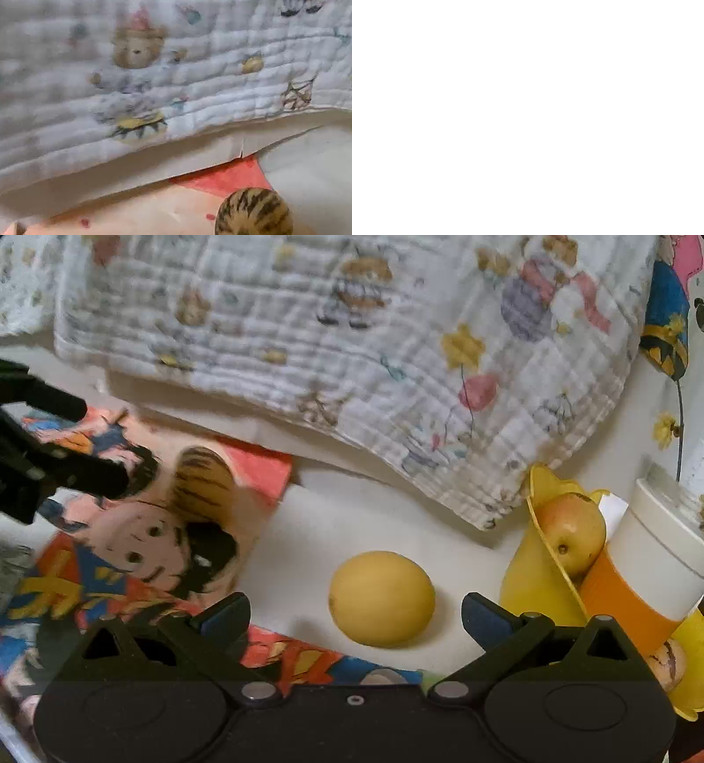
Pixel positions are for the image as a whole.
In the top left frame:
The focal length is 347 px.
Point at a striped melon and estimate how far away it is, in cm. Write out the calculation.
Pixel: (253, 228)
Endpoints: (214, 232), (293, 226)
Apparent span = sqrt((293 - 214)^2 + (232 - 226)^2) = 79 px
True span: about 4.9 cm
Distance = focal length * true span / apparent span = 347 * 4.9 / 79 = 21.5 cm
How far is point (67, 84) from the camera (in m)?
0.156
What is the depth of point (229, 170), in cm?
28.5
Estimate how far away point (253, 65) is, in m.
0.217
